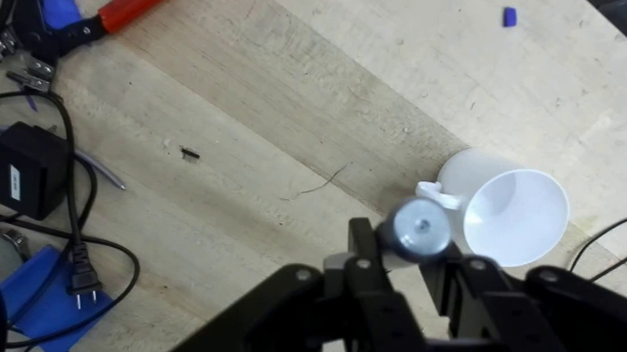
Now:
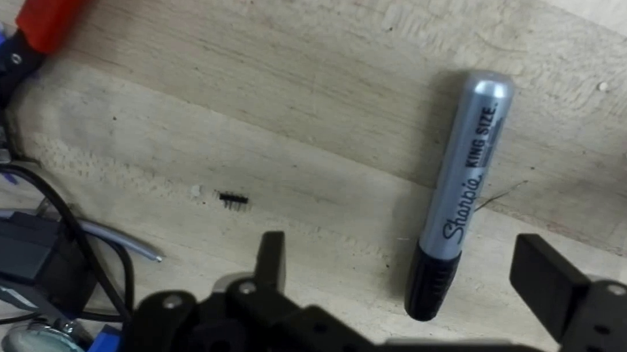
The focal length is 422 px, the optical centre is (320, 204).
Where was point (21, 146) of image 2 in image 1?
[55, 86]
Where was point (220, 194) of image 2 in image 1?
[182, 149]
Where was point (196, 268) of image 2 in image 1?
[146, 203]
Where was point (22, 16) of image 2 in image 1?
[104, 8]
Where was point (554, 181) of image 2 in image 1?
[381, 180]
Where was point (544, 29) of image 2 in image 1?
[379, 93]
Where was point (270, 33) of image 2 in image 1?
[242, 58]
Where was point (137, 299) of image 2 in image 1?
[89, 224]
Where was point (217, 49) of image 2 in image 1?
[210, 59]
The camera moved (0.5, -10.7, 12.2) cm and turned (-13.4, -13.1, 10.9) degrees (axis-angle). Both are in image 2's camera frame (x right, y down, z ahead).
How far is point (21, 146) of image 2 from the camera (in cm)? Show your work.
Match in image 1: (55, 86)
Lens distortion: small
Without the rotation = (55, 86) rotated by (13.4, 13.1, -10.9) degrees = (135, 35)
Parallax in x = 135 − 21 = 114 px
Pixels from centre = 135 − 320 = -185 px
Depth = (focal length × move right − pixels from centre × move ahead) ÷ parallax = (422 × 0.5 − (-185) × 12.2) ÷ 114 = (211 − (-2257)) ÷ 114 = 2468 ÷ 114 = 21.6 cm
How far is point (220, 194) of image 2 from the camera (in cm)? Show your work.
Match in image 1: (182, 149)
Lens distortion: small
Without the rotation = (182, 149) rotated by (13.4, 13.1, -10.9) degrees = (261, 68)
Parallax in y = 68 − 194 = -126 px
Pixels from centre = 68 − 204 = -136 px
Depth = (focal length × move down − pixels from centre × move ahead) ÷ parallax = (422 × (-10.7) − (-136) × 12.2) ÷ (-126) = (-4515.4 − (-1659.2)) ÷ (-126) = -2856.2 ÷ (-126) = 22.7 cm
